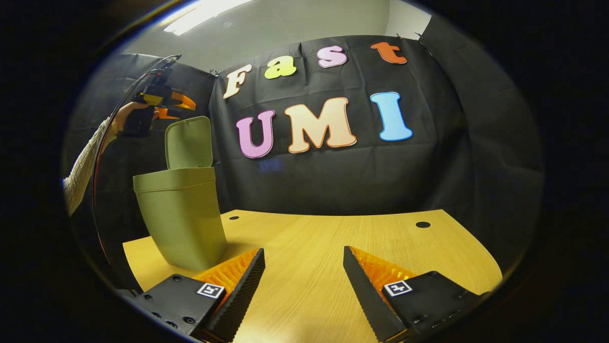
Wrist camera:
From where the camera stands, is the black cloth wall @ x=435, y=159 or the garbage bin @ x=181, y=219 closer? garbage bin
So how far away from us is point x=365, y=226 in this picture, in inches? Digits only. 21.1
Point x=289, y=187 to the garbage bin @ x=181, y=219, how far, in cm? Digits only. 66.0
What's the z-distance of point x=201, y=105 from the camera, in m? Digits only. 1.052
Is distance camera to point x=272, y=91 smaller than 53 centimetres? No
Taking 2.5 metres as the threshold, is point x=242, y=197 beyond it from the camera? No
